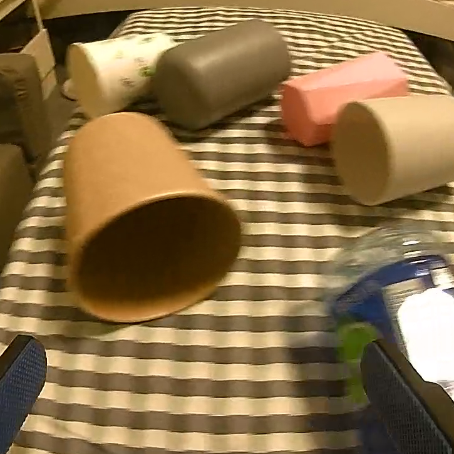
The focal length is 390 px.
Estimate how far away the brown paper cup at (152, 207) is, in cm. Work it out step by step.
Physical size ≈ 10.9 cm
Edges: (149, 116), (156, 318)
Apparent size = sqrt((156 - 149)^2 + (318 - 116)^2) = 202 px
Distance = focal length * physical size / apparent size = 390 * 10.9 / 202 = 21.0 cm
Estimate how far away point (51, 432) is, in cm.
16.5
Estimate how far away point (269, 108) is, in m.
0.32
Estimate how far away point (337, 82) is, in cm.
25.2
